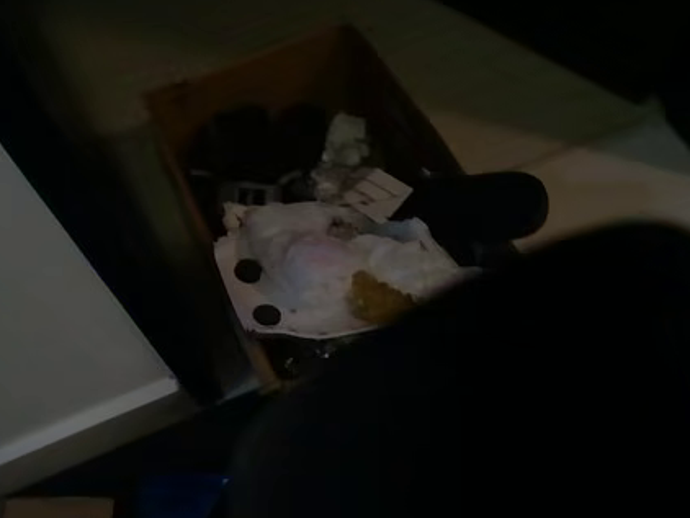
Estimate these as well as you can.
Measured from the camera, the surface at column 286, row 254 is 26.9 inches away.
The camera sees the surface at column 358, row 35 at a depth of 35.6 inches.
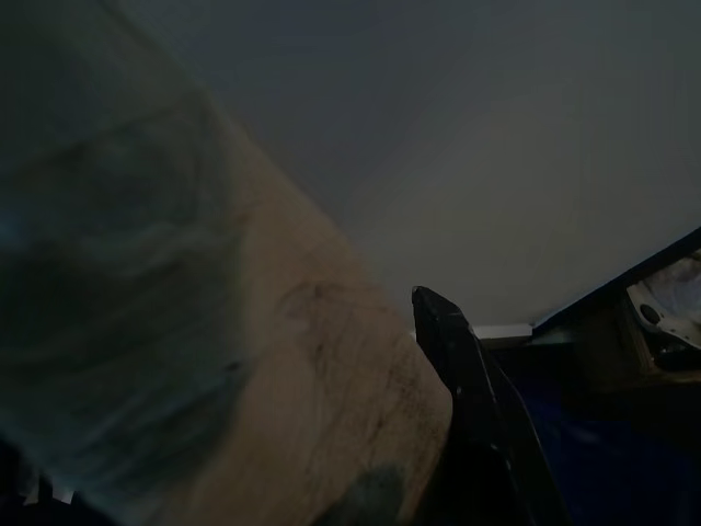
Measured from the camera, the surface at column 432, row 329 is 3.3 inches away.
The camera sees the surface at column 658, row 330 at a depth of 24.4 inches.
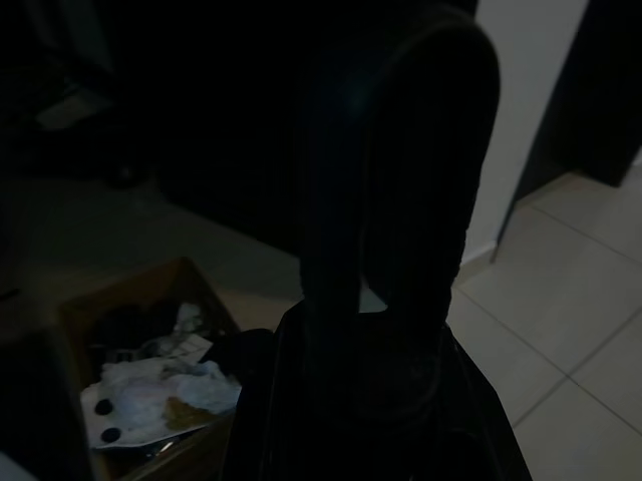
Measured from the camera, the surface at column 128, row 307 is 38.6 inches away.
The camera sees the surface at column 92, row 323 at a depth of 37.5 inches.
